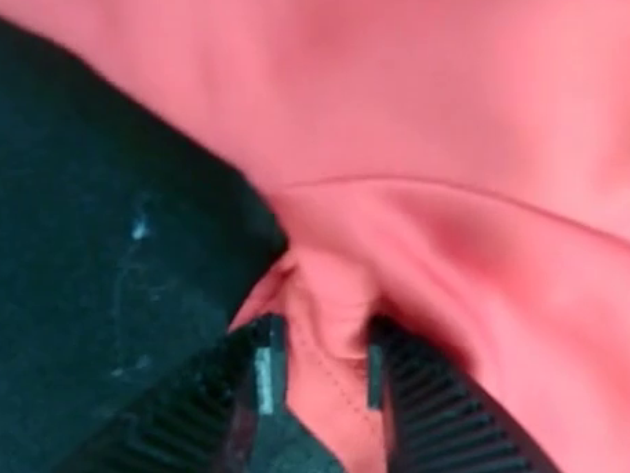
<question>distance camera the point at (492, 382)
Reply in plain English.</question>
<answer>12.1 cm.</answer>
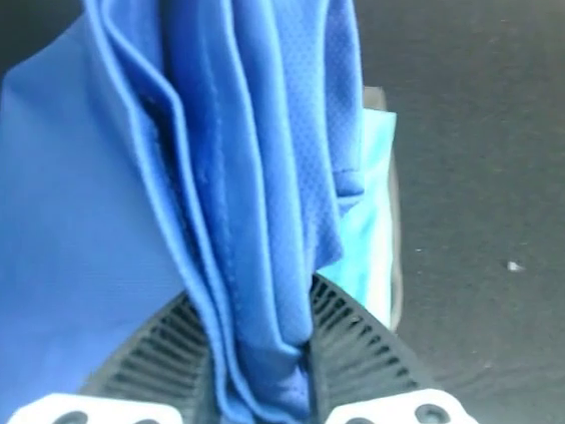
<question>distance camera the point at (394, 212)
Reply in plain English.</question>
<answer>29.6 cm.</answer>
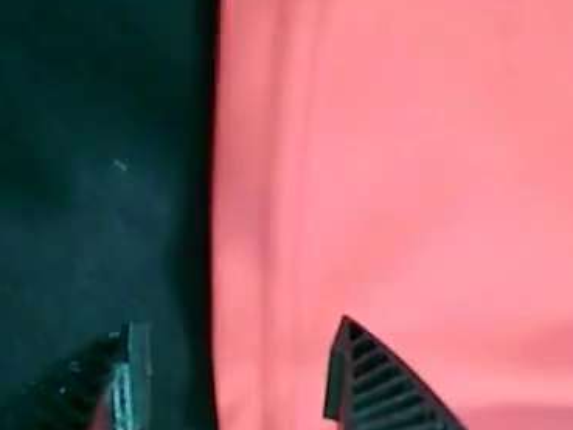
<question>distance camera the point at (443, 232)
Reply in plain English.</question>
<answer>18.2 cm.</answer>
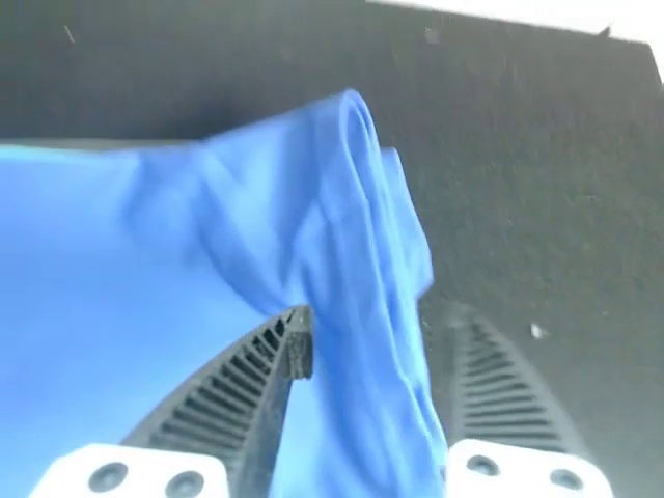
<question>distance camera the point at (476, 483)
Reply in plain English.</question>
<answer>7.3 cm.</answer>
